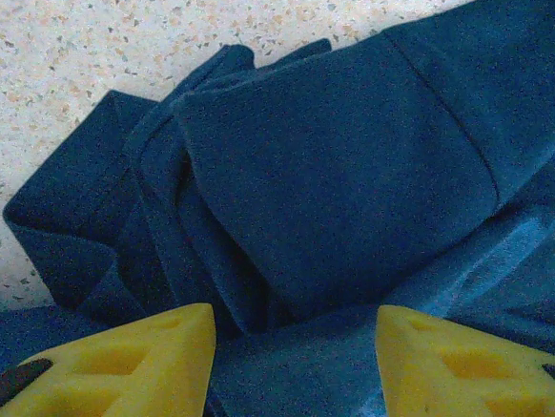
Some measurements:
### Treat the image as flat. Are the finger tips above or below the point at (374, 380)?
above

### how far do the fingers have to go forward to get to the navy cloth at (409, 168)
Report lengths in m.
0.054

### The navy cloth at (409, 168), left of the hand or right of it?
right

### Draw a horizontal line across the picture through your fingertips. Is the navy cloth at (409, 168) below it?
no

